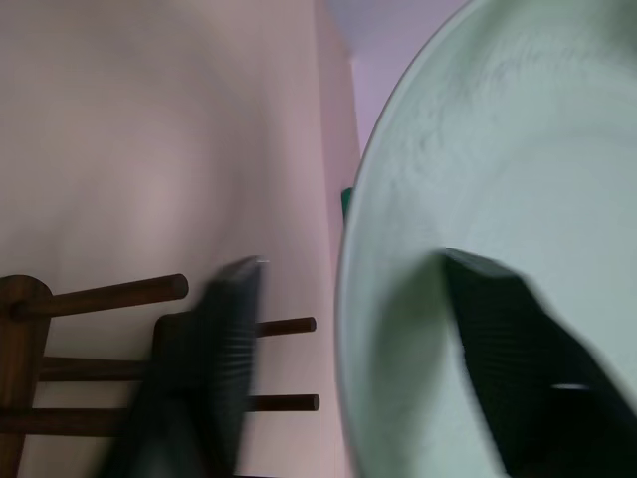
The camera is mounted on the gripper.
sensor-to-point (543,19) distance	11.9 centimetres.
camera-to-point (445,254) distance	10.1 centimetres.
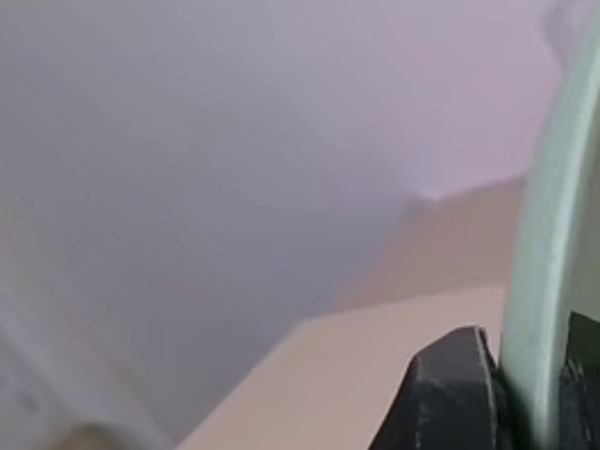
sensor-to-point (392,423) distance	7.2 centimetres.
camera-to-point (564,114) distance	8.2 centimetres.
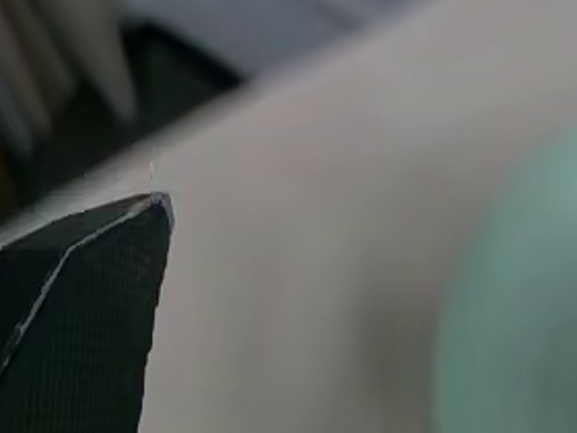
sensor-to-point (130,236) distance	9.2 centimetres.
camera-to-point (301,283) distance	19.2 centimetres.
